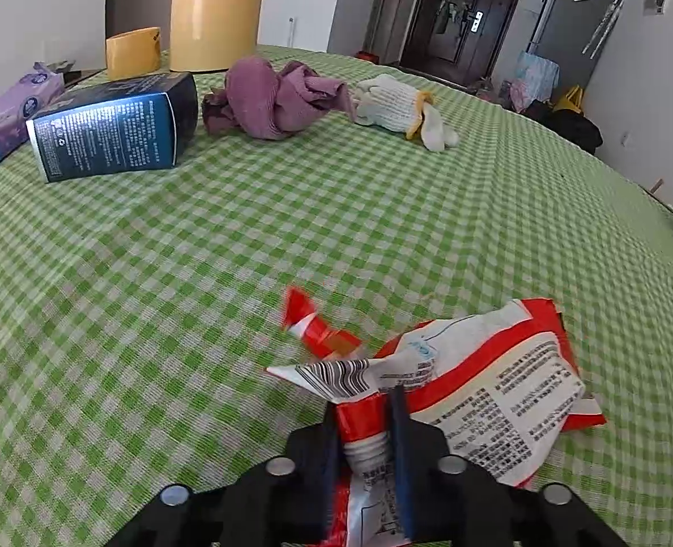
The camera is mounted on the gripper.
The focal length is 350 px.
Distance from camera: which is greater, pixel (178, 400) or pixel (309, 507)? Answer: pixel (178, 400)
I need the actual distance from pixel (178, 400) to pixel (612, 282), not the on-screen one. Answer: 29.5 cm
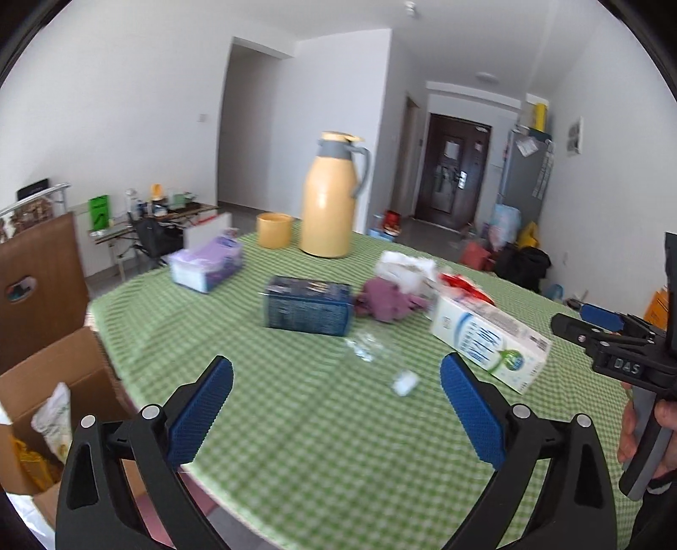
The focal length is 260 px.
Distance from camera: which is greater, pixel (292, 439) or pixel (293, 149)? Answer: pixel (293, 149)
I need the actual distance from pixel (434, 490) to pixel (453, 136), not the on-screen one. Answer: 505.6 cm
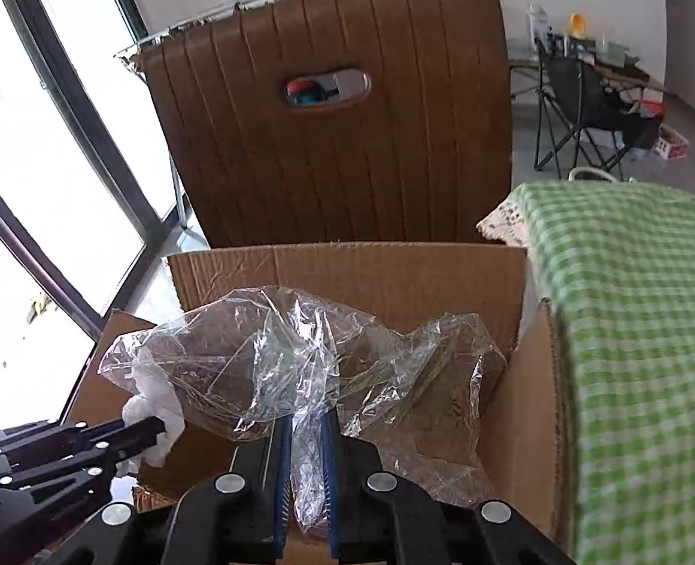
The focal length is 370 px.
Distance from camera: which is greater, pixel (75, 79) or pixel (492, 260)? Answer: pixel (75, 79)
I need the actual distance from pixel (527, 178) to pixel (296, 179), not the on-screen one. Answer: 145.6 cm
